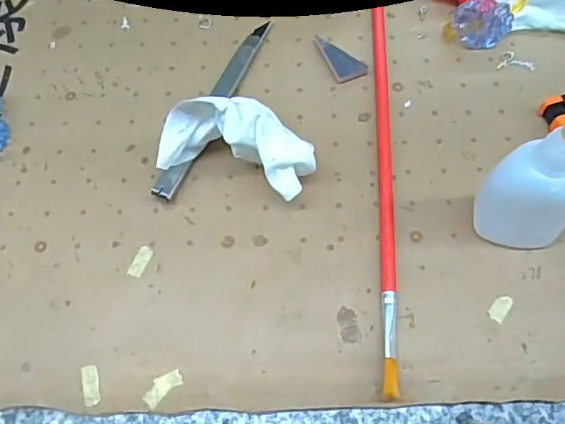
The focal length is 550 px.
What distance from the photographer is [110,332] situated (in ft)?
0.91

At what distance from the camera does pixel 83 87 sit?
0.35 meters

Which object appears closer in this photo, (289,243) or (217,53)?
(289,243)

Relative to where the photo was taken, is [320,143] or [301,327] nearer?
[301,327]

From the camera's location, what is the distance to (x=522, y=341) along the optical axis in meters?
0.27

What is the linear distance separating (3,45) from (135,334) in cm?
21.8

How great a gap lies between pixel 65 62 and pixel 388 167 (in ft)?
0.70

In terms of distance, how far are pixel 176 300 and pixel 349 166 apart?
0.392 ft

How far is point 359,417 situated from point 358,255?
0.08m

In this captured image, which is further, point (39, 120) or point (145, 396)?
point (39, 120)

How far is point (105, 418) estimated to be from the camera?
0.876ft

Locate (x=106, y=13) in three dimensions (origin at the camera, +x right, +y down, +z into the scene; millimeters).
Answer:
(-118, -133, 376)

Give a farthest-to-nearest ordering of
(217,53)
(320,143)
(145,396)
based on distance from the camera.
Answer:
(217,53) > (320,143) > (145,396)

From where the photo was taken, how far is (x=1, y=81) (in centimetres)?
35.1

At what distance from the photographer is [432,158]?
31.3 cm

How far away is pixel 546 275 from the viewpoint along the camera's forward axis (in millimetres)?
279

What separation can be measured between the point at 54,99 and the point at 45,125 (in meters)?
0.02

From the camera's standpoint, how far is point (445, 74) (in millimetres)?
341

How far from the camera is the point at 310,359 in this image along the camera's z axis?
0.27 m

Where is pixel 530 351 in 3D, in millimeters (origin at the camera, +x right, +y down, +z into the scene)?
(120, 67, 264)

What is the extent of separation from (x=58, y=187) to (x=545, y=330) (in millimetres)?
270

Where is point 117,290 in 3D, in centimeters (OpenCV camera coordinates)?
(-8.4, 4.0, 28.7)

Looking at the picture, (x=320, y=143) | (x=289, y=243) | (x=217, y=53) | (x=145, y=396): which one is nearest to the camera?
(x=145, y=396)
